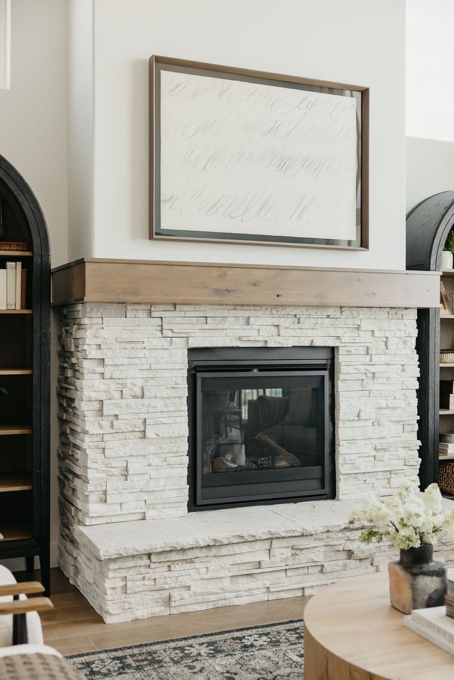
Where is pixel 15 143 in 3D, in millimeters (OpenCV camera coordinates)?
(-1108, -1028, 3688)

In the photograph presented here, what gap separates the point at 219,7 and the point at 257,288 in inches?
55.7

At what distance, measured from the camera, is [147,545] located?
3027 millimetres

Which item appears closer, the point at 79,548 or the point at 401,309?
the point at 79,548

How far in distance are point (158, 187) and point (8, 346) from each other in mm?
1173

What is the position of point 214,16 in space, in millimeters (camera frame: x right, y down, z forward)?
(-63, -1610, 3496)

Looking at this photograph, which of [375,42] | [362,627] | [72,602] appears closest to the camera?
[362,627]

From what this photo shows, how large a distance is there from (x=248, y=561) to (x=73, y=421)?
1092 millimetres

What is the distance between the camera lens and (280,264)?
3641mm

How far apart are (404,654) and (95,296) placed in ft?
6.43

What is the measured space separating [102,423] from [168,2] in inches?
81.2

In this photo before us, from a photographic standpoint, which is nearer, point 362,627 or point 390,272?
point 362,627

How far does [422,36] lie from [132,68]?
2.28 meters

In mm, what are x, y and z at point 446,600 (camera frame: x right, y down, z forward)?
(647, 770, 2074)

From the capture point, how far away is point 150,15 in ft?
11.1

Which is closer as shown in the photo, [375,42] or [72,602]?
[72,602]

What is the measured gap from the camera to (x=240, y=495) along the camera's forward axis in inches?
144

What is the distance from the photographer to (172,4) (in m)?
3.42

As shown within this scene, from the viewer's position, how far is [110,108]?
3.31 meters

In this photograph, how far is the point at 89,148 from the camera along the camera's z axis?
11.0 feet

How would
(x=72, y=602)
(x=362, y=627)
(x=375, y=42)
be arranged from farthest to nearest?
(x=375, y=42), (x=72, y=602), (x=362, y=627)

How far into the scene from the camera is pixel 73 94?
3664 mm

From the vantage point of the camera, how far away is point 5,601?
7.30 feet
